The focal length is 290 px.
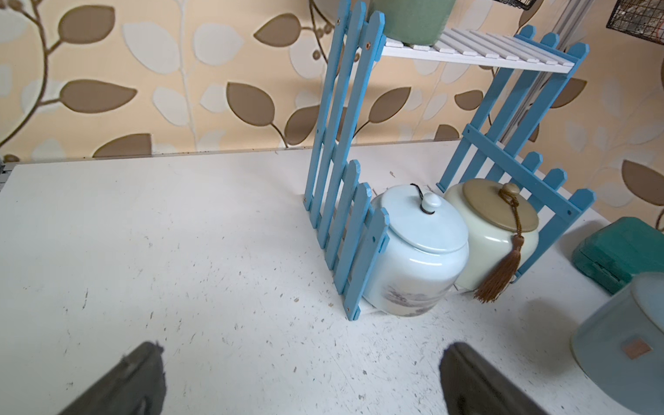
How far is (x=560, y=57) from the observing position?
38.8 centimetres

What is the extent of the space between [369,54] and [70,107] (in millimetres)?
481

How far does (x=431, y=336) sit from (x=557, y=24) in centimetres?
81.4

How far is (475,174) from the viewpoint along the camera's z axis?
21.05 inches

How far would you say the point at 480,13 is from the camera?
0.654 m

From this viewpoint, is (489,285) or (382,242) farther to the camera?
(489,285)

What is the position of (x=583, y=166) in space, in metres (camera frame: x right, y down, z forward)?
(0.627, -0.100, 0.791)

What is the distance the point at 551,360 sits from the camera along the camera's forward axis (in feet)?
1.342

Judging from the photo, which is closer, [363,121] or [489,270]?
[489,270]

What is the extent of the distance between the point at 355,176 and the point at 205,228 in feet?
0.795

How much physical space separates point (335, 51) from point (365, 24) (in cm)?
6.2

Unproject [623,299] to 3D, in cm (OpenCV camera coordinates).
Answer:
(28.0, 8.2, 31.4)

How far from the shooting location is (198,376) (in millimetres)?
289

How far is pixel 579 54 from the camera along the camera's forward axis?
377 mm

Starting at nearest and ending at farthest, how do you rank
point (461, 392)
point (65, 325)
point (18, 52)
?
point (461, 392), point (65, 325), point (18, 52)

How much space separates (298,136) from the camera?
2.115ft

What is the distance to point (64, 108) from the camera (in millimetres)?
421

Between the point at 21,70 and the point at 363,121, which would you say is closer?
the point at 21,70

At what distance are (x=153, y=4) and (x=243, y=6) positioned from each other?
0.430 ft

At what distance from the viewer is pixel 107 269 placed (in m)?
0.338

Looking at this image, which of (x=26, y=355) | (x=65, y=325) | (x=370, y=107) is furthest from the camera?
(x=370, y=107)

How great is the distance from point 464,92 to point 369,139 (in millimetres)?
278

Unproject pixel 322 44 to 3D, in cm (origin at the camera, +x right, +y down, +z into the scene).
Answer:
(-1.9, -28.9, 53.6)
